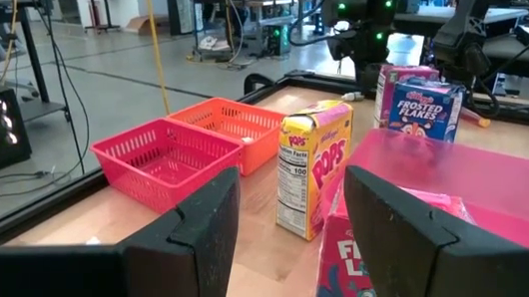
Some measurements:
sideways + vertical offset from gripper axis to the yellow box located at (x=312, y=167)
Right 3.6 cm / down 8.3 cm.
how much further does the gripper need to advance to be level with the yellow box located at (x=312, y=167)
16.1 cm.
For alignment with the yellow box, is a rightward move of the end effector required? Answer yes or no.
Yes.
